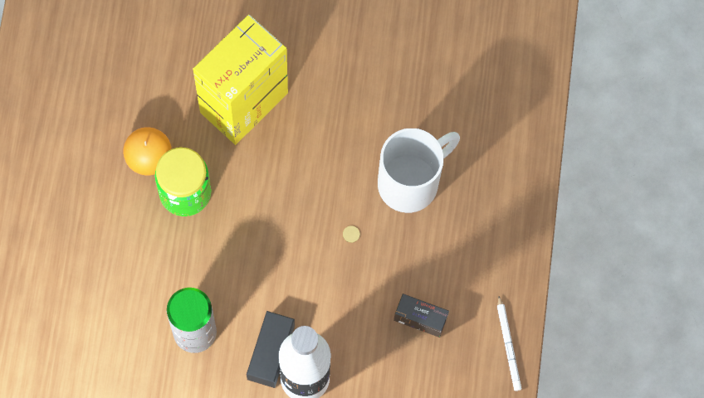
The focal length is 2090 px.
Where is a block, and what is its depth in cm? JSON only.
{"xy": [269, 349], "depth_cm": 252.8}
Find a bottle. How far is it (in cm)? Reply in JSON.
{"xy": [305, 364], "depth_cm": 238.9}
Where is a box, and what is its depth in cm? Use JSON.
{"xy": [242, 79], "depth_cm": 248.2}
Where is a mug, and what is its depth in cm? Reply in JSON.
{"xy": [413, 168], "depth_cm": 263.1}
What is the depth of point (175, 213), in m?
2.60
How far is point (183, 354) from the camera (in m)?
2.57
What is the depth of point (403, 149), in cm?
260.7
